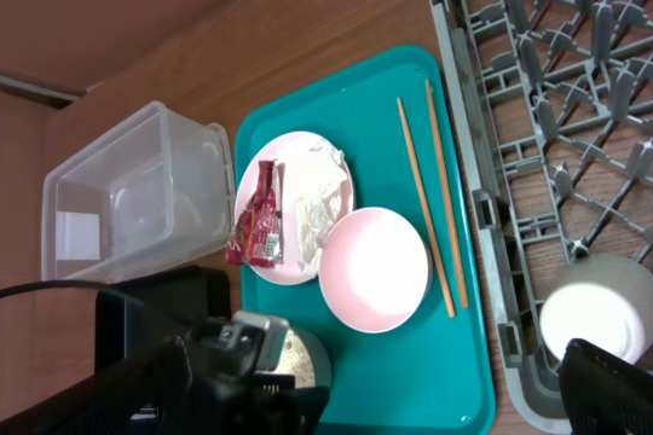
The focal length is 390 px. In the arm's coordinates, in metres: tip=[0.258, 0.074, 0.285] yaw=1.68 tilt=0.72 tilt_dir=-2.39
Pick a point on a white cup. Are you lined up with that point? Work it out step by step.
White cup: at (606, 307)
Going straight down, the gripper lands at: (511, 300)
Gap right in the picture ≈ 0.057 m
Gap up in the picture ≈ 0.000 m
Picture right, in the arm's axes = (cos(yaw), sin(yaw)) = (cos(1.68), sin(1.68)) = (-0.109, 0.994)
Picture up, in the arm's axes = (-sin(yaw), cos(yaw)) = (-0.994, -0.109)
Move = gap right × picture right + gap up × picture up = 0.057 × (-0.109, 0.994) + 0.000 × (-0.994, -0.109) = (-0.006, 0.057) m
Goal = tip + move = (0.258, 0.074) + (-0.006, 0.057) = (0.252, 0.131) m
Length of the move = √((-0.006)² + 0.057²) = 0.057 m
Lined up (within 0.02 m)? 0.057 ≥ 0.02, so no
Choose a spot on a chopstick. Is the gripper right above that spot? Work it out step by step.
Chopstick: at (406, 131)
Going straight down, the gripper lands at: (511, 300)
Gap right in the picture ≈ -0.113 m
Gap up in the picture ≈ 0.168 m
Picture right, in the arm's axes = (cos(yaw), sin(yaw)) = (cos(1.68), sin(1.68)) = (-0.109, 0.994)
Picture up, in the arm's axes = (-sin(yaw), cos(yaw)) = (-0.994, -0.109)
Move = gap right × picture right + gap up × picture up = -0.113 × (-0.109, 0.994) + 0.168 × (-0.994, -0.109) = (-0.155, -0.131) m
Goal = tip + move = (0.258, 0.074) + (-0.155, -0.131) = (0.103, -0.057) m
Length of the move = √((-0.155)² + (-0.131)²) = 0.203 m
Lined up (within 0.02 m)? 0.203 ≥ 0.02, so no
